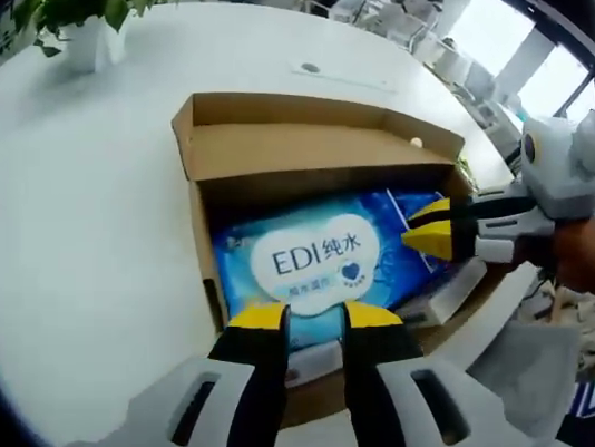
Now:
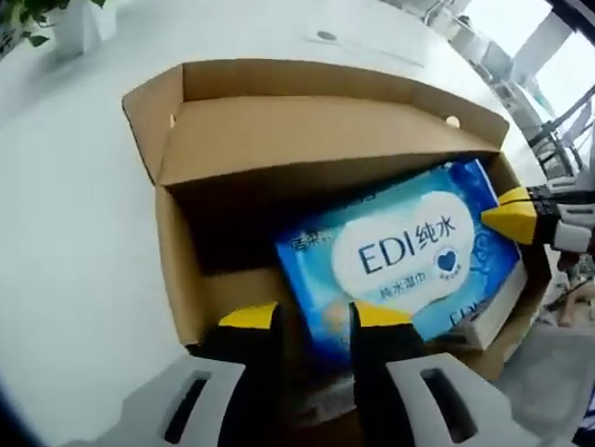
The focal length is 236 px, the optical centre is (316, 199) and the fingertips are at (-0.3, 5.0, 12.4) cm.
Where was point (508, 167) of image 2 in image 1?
[463, 177]
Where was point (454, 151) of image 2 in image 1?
[414, 163]
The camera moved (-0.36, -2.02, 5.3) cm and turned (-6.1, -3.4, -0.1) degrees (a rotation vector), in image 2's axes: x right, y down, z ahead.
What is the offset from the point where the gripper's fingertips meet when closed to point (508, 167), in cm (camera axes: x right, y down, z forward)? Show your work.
In image 1: (463, 177)
Lens distortion: too large to triangulate
Depth by eye: about 18.7 cm
Right of the camera: about 20.5 cm
Down from the camera: about -3.4 cm
Offset = (right, down, depth) - fingertips = (20.5, -3.4, 18.7) - (-0.3, 5.0, 12.4) = (20.8, -8.4, 6.3) cm
Would closing now pinch that exact spot? no
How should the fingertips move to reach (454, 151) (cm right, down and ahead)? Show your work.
In image 1: (414, 163)
Lens distortion: too large to triangulate
Depth by eye: about 15.3 cm
Right of the camera: about 10.4 cm
Down from the camera: about -3.7 cm
Offset = (right, down, depth) - fingertips = (10.4, -3.7, 15.3) - (-0.3, 5.0, 12.4) = (10.7, -8.7, 2.9) cm
Would closing now pinch that exact spot? no
